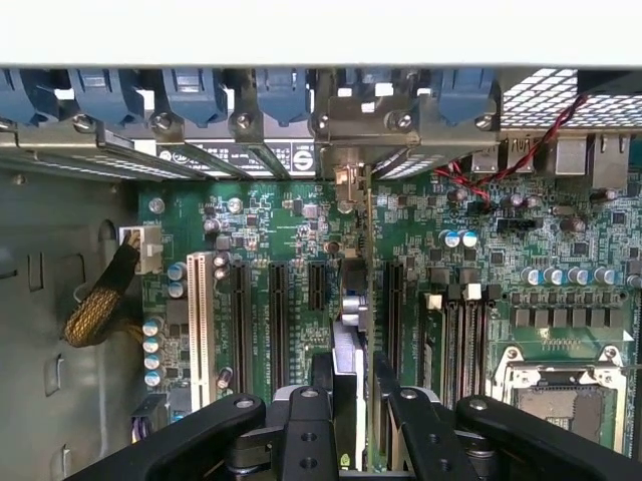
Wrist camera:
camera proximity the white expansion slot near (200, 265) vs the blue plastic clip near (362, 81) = the blue plastic clip
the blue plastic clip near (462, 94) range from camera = 8.6 cm
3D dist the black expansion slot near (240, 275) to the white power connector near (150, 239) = 4.8 cm
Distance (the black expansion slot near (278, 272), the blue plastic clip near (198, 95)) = 12.8 cm
